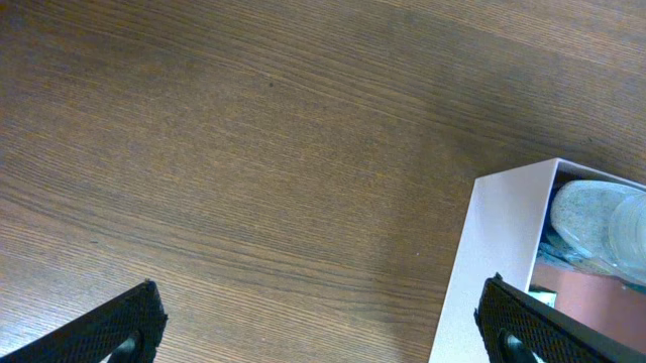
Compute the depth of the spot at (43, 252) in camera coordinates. The spot at (43, 252) sits about 25.8 cm away.
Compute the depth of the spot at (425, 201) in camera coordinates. The spot at (425, 201) sits about 28.0 cm away.
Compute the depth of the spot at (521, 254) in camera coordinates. The spot at (521, 254) sits about 20.0 cm away.
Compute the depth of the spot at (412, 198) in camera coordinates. The spot at (412, 198) sits about 28.0 cm away.
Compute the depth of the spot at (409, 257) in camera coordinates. The spot at (409, 257) sits about 27.3 cm away.
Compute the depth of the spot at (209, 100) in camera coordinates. The spot at (209, 100) sits about 28.4 cm away.
